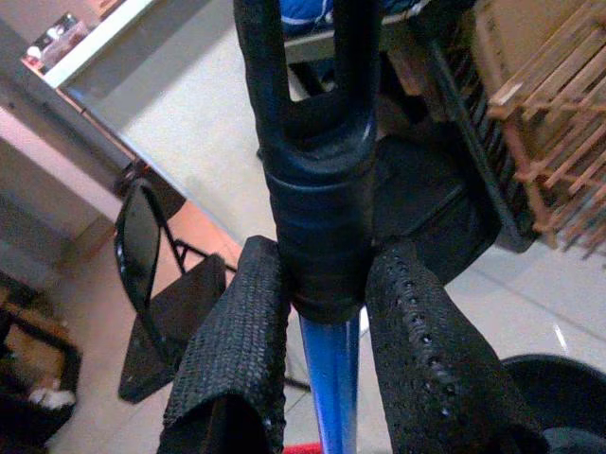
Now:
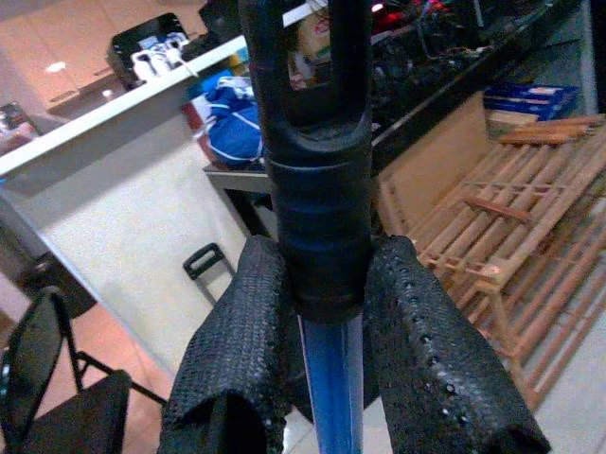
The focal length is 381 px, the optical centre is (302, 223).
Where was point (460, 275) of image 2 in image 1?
[585, 115]
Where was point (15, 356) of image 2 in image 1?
[124, 240]
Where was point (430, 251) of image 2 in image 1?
[541, 92]
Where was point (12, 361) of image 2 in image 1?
[123, 245]
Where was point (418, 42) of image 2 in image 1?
out of view
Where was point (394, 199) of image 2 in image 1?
[492, 37]
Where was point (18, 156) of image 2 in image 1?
[81, 51]
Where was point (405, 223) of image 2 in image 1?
[505, 68]
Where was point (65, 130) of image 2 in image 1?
[118, 15]
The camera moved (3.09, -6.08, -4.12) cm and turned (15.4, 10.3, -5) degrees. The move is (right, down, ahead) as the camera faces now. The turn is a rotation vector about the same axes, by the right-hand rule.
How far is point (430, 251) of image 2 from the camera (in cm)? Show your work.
Same point in image 1: (541, 92)
Lens distortion: small
Without the rotation = (541, 92) rotated by (-15.4, -10.3, 5) degrees = (451, 221)
Disparity in y = 221 - 251 = -30 px
Pixels from centre = 221 - 223 = -2 px
Depth = (focal length * move down - pixels from centre * move ahead) / disparity = (381 * (-6.08) - (-2) * (-4.12)) / (-30) = (-2316.48 - 8.24) / (-30) = -2324.72 / (-30) = 77.5 cm
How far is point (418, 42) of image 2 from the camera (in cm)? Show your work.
Same point in image 1: out of view, so can't triangulate
Estimated depth ~ 105.6 cm
